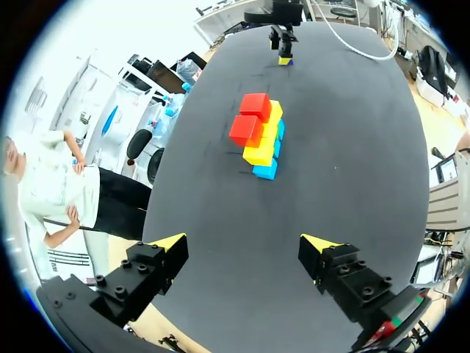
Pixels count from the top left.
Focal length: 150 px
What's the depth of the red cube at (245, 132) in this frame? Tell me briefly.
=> Depth: 17.1 cm.
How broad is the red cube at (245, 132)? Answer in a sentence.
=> It's about 3.9 cm across.
